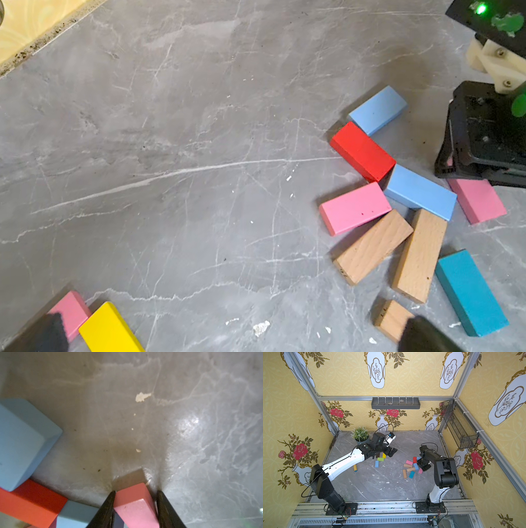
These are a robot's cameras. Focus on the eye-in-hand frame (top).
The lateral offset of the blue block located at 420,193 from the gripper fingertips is 0.18 meters to the right.
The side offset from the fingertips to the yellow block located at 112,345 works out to 0.09 meters to the left.
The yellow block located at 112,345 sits 0.28 meters from the camera.
